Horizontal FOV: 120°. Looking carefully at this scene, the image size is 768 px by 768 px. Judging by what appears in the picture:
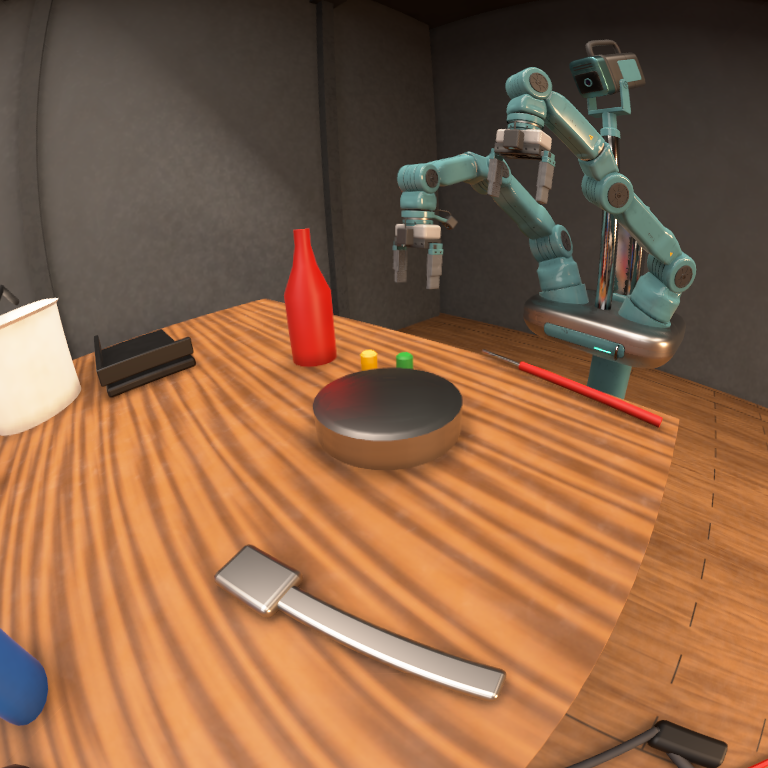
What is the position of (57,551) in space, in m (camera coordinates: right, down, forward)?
(-0.486, 0.249, 0.353)

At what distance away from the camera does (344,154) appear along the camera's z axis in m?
2.774

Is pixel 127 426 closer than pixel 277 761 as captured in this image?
No

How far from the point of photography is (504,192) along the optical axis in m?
0.858

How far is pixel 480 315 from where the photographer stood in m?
4.059

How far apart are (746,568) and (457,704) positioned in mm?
1770

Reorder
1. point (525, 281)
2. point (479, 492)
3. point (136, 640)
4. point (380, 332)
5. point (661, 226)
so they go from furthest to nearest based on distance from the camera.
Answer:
point (525, 281), point (380, 332), point (661, 226), point (479, 492), point (136, 640)

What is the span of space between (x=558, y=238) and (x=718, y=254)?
254.2cm

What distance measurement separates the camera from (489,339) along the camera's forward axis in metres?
3.539

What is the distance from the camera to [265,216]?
250.3 cm

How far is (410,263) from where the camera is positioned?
12.316ft

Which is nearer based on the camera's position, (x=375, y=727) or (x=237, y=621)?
(x=375, y=727)

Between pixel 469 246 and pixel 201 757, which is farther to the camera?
pixel 469 246

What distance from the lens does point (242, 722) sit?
211mm

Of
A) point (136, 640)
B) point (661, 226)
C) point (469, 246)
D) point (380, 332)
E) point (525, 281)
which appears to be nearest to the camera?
point (136, 640)

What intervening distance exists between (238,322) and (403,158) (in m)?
2.860

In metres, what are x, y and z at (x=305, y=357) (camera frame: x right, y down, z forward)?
(-0.197, -0.067, 0.909)

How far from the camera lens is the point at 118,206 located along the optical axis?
5.663ft

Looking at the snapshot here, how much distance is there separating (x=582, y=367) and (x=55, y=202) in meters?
4.102

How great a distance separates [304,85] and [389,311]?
7.727 ft

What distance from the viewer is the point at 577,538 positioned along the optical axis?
39.1cm

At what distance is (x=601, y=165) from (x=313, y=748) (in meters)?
0.962

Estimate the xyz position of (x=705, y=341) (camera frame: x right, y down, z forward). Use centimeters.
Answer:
(278.5, -36.8, 231.9)
